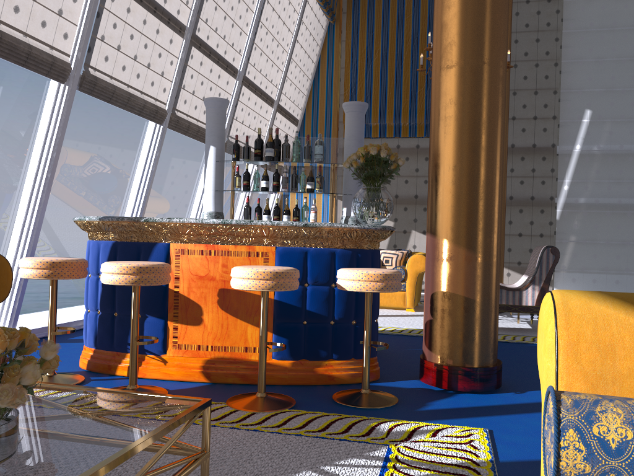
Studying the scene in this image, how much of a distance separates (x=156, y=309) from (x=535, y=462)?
243 centimetres

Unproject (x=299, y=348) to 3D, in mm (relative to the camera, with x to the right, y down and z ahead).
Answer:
(-188, 684, 3589)

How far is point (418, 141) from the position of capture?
9873 mm

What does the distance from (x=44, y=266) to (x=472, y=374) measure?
2710mm

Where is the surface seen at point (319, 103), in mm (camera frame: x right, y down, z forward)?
(-170, -2622, 10247)

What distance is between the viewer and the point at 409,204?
32.5ft

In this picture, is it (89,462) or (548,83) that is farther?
(548,83)

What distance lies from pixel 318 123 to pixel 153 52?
5035 mm

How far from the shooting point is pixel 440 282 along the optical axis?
360 cm

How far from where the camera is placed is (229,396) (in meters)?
3.29

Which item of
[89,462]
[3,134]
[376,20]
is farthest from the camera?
[3,134]

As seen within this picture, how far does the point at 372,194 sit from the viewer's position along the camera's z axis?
3.66 m

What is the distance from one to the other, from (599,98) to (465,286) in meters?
7.13

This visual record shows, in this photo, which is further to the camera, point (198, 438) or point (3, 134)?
point (3, 134)

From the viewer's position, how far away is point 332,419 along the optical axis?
289 centimetres

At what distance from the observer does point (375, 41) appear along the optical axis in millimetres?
9898

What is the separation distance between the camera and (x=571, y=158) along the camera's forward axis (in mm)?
9158

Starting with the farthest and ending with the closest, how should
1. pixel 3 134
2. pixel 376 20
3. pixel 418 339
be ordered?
pixel 3 134 → pixel 376 20 → pixel 418 339

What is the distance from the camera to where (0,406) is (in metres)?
1.34

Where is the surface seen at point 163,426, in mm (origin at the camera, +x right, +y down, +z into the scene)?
(-485, 537, 1613)

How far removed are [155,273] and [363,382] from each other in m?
1.37

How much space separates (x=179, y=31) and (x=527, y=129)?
20.3 ft

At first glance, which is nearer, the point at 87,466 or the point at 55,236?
the point at 87,466
